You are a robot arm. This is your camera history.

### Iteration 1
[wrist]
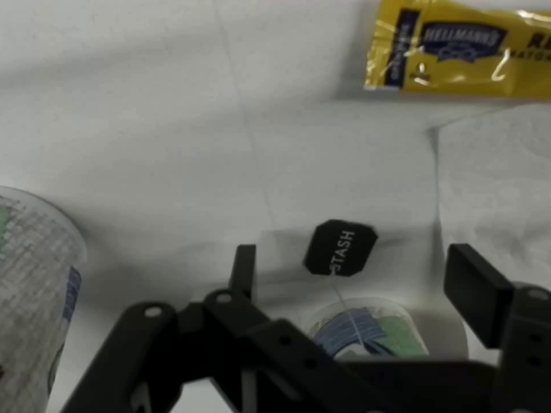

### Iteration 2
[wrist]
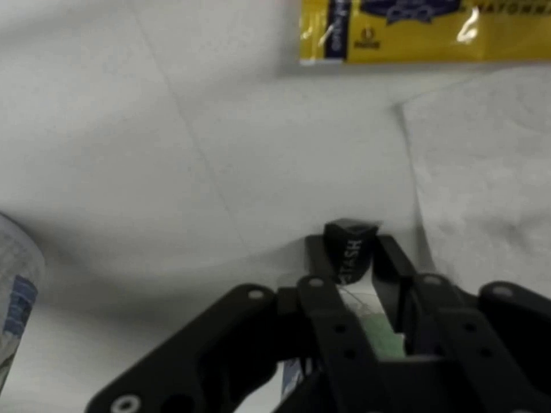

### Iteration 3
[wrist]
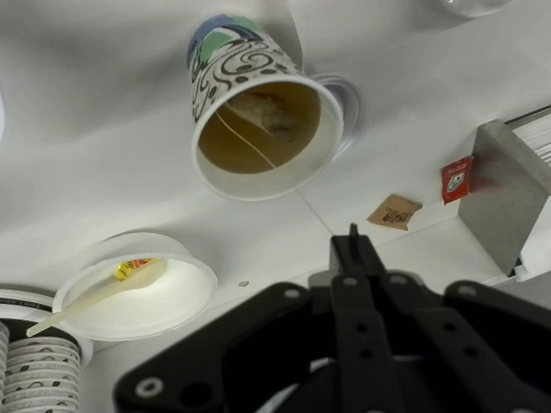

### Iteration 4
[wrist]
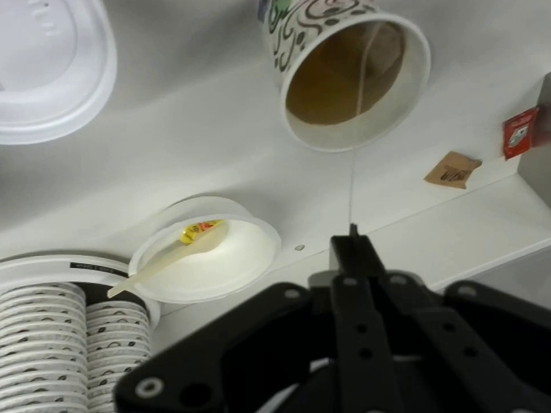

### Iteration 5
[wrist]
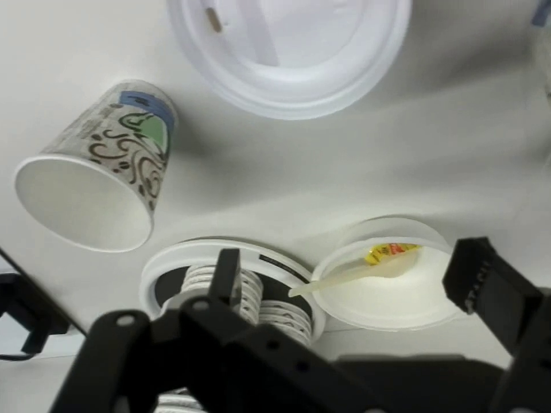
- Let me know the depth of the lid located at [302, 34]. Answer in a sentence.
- The lid located at [302, 34] is at a depth of 180 millimeters.
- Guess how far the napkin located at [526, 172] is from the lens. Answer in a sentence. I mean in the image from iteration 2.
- The napkin located at [526, 172] is at a depth of 149 millimeters.
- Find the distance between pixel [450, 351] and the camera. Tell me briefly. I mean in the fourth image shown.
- From the lens, pixel [450, 351] is about 89 millimeters away.
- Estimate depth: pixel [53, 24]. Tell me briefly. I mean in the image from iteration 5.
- The depth of pixel [53, 24] is 306 millimeters.
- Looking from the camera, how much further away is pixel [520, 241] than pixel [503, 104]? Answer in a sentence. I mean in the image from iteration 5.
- From the camera, pixel [520, 241] is more distant than pixel [503, 104] by 99 millimeters.
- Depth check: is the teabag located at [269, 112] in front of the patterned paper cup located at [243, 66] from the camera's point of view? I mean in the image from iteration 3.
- Nope
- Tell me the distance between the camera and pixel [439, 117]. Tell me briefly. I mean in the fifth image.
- Pixel [439, 117] sits 323 millimeters from the camera.
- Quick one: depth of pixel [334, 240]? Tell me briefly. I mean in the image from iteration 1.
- The depth at pixel [334, 240] is 188 millimeters.
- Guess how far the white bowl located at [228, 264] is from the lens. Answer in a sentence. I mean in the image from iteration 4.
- The depth at the white bowl located at [228, 264] is 487 millimeters.
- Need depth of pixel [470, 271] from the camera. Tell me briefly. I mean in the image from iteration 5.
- The distance from the camera to pixel [470, 271] is 156 millimeters.
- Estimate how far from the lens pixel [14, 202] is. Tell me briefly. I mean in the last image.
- The z-distance from the camera to pixel [14, 202] is 458 millimeters.
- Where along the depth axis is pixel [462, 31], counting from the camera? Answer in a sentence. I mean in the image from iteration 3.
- From the look of it, pixel [462, 31] is 363 millimeters from the camera.
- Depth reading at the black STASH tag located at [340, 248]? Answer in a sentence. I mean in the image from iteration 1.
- The camera sees the black STASH tag located at [340, 248] at a depth of 192 millimeters.
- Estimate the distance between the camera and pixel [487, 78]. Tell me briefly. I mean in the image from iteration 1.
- The distance from the camera to pixel [487, 78] is 136 millimeters.
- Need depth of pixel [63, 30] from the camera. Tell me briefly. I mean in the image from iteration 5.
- Pixel [63, 30] appears at a camera distance of 309 millimeters.
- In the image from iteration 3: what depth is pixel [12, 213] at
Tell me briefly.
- Pixel [12, 213] lies at roughly 362 millimeters from the camera.
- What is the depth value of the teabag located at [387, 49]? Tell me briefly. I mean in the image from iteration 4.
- The teabag located at [387, 49] sits 255 millimeters from the camera.
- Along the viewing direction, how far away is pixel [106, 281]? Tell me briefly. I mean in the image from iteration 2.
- The camera sees pixel [106, 281] at a depth of 189 millimeters.
